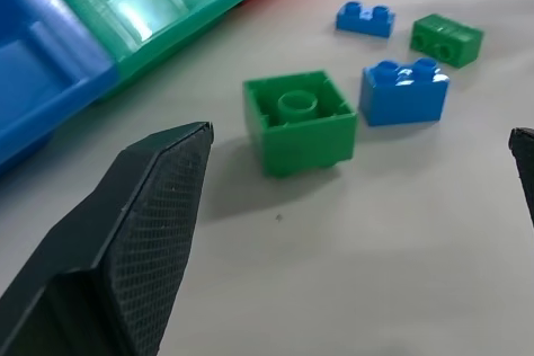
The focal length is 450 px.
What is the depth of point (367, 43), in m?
0.244
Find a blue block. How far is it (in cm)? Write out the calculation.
Position in the image: (406, 94)
Edges: (361, 94), (446, 89)
Size in pixels = sqrt((446 - 361)^2 + (94 - 89)^2) = 85 px
Physical size ≈ 3.4 cm
Depth = focal length * physical size / size in pixels = 450 * 3.4 / 85 = 18.0 cm
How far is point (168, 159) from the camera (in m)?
0.076
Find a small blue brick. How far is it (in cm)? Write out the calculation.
Position in the image: (375, 20)
Edges: (337, 13), (392, 23)
Size in pixels = sqrt((392 - 337)^2 + (23 - 13)^2) = 56 px
Physical size ≈ 3.2 cm
Depth = focal length * physical size / size in pixels = 450 * 3.2 / 56 = 25.7 cm
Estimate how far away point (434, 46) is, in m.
0.232
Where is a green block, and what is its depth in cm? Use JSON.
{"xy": [301, 122], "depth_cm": 14.7}
